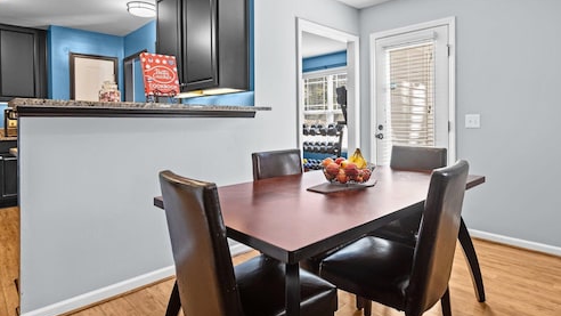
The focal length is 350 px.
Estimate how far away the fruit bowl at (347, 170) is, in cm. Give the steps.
Opposite edges: (322, 171), (372, 171)
True size ≈ 25.0 cm
Apparent size = 372 - 322 = 50 px
Distance = focal length × true size / apparent size = 350 × 25.0 / 50 = 175.0 cm
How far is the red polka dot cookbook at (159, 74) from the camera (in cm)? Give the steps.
Opposite edges: (159, 54), (159, 96)
True size ≈ 30.9 cm
Apparent size = 96 - 54 = 42 px
Distance = focal length × true size / apparent size = 350 × 30.9 / 42 = 257.5 cm
